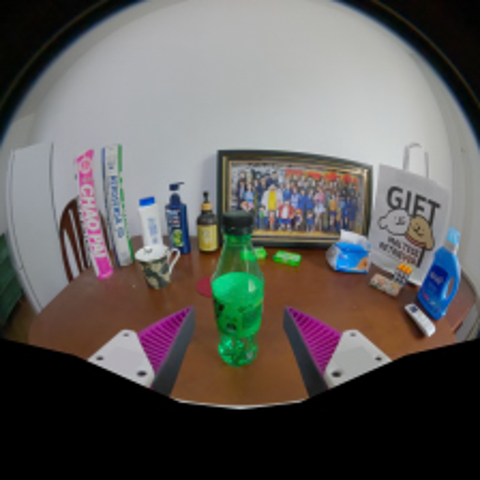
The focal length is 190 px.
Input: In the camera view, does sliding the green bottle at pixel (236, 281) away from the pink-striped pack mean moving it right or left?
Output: Right
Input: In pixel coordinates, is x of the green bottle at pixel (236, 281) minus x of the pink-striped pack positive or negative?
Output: Positive
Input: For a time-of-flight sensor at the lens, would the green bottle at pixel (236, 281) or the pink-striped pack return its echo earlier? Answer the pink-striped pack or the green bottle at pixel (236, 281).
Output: The green bottle
